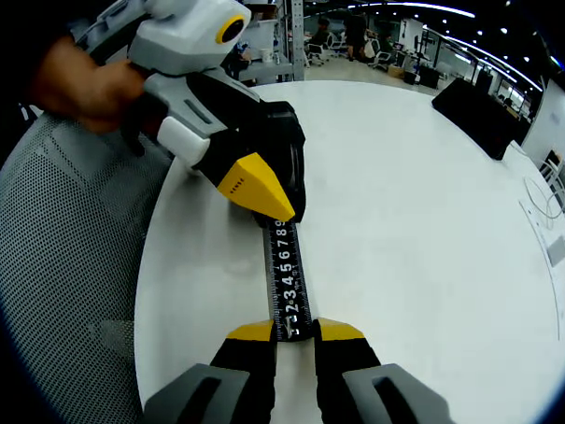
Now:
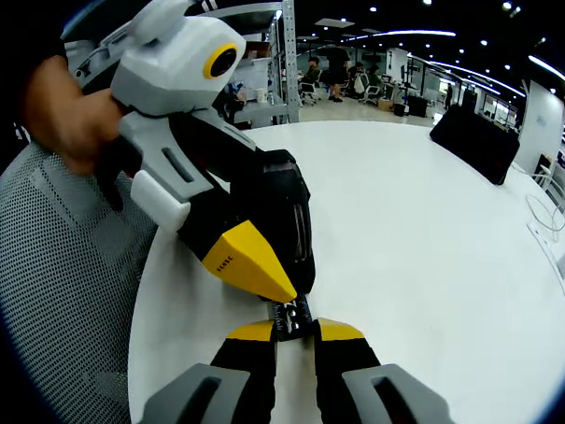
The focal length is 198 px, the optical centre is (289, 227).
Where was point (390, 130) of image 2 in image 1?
[395, 94]
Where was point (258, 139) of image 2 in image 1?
[262, 93]
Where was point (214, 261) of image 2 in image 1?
[228, 185]
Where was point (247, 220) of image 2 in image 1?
[255, 152]
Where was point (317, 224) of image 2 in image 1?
[314, 169]
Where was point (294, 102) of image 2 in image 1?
[300, 62]
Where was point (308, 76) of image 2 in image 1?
[316, 37]
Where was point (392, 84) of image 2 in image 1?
[404, 52]
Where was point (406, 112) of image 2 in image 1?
[417, 81]
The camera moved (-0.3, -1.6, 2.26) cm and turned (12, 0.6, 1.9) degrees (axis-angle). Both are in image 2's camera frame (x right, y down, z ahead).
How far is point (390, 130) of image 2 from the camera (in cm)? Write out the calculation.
Match in image 1: (395, 94)
Lens distortion: too large to triangulate
Depth: about 40.0 cm
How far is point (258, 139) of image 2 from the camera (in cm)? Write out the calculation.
Match in image 1: (262, 93)
Lens distortion: too large to triangulate
Depth: about 36.6 cm
